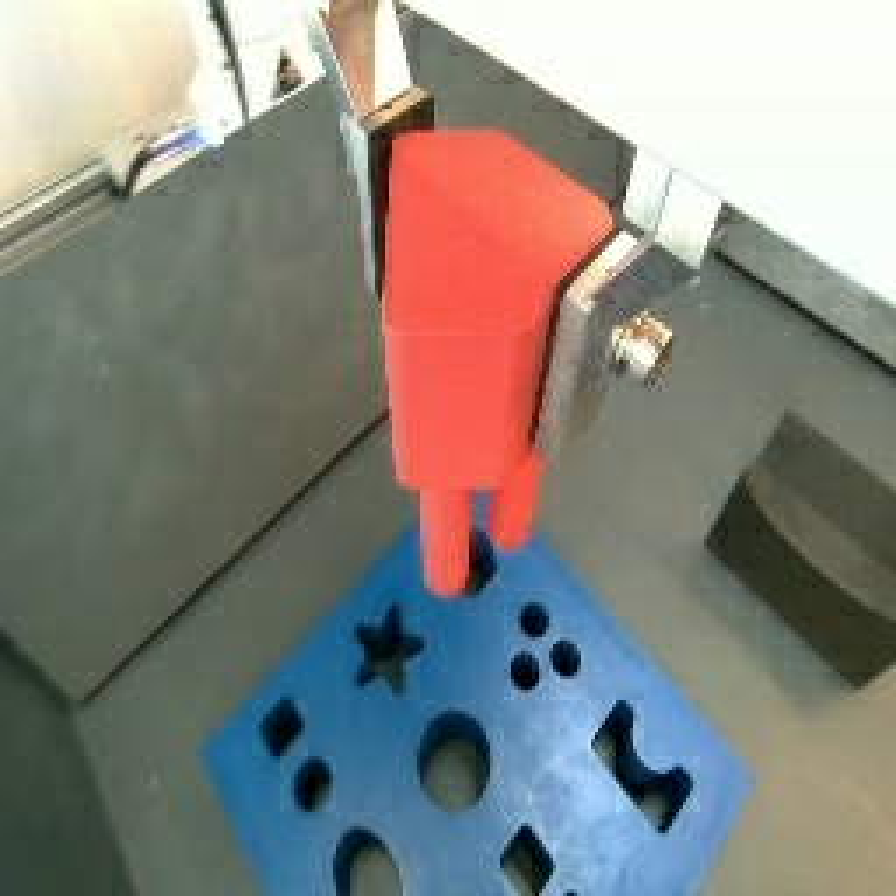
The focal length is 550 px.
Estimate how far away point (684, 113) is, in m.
0.07
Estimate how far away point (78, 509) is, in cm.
37.3
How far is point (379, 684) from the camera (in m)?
0.34
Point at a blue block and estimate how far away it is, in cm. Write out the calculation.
Pixel: (603, 778)
Endpoints: (236, 712), (694, 712)
Apparent size = 694 - 236 = 458 px
Actual size ≈ 27.9 cm
Depth = focal length · actual size / apparent size = 550 · 27.9 / 458 = 33.5 cm
